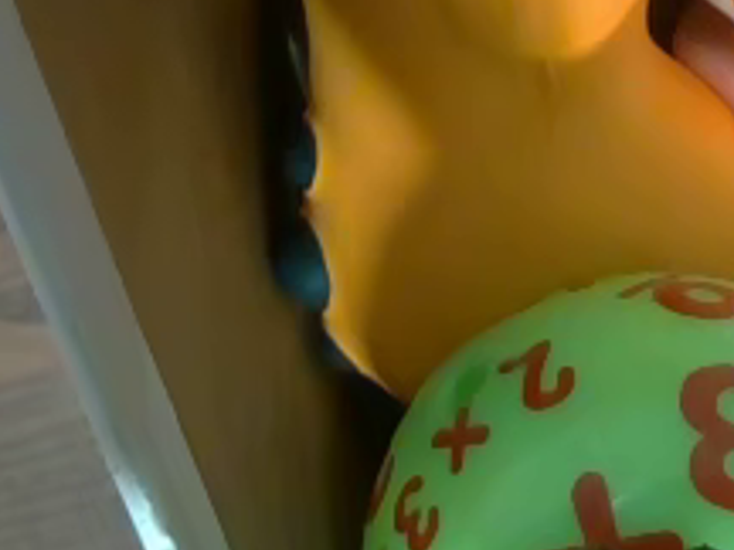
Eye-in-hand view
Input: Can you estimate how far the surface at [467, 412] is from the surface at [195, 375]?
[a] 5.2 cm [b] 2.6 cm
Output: b
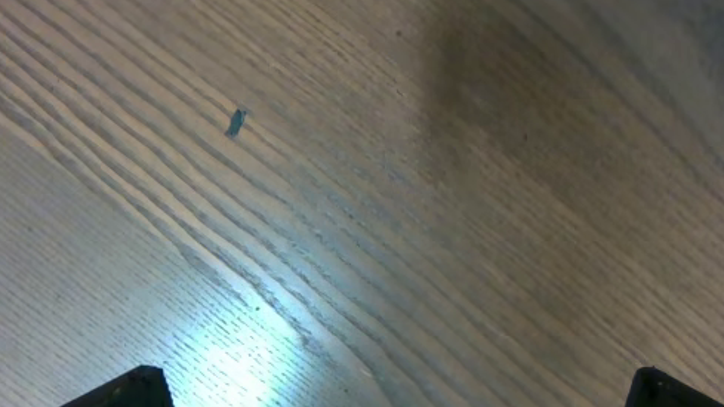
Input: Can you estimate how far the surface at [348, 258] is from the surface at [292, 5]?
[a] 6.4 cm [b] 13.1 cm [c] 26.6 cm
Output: b
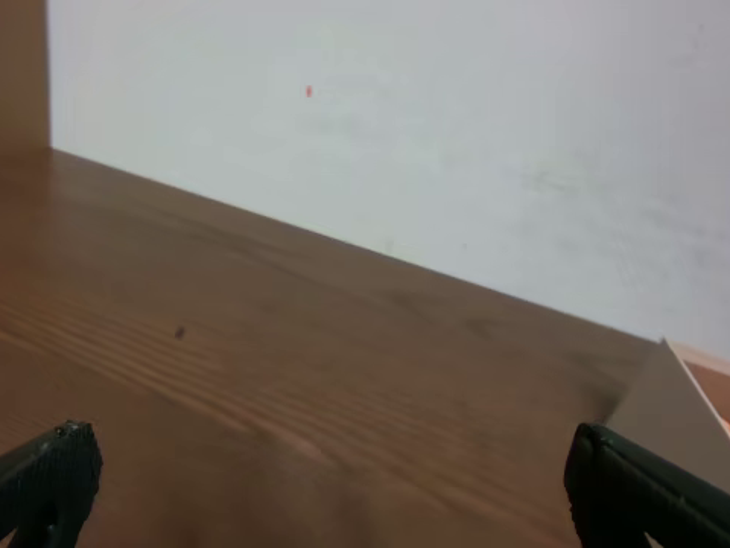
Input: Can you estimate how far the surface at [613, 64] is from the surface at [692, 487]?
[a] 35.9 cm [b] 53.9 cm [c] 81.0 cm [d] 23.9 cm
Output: b
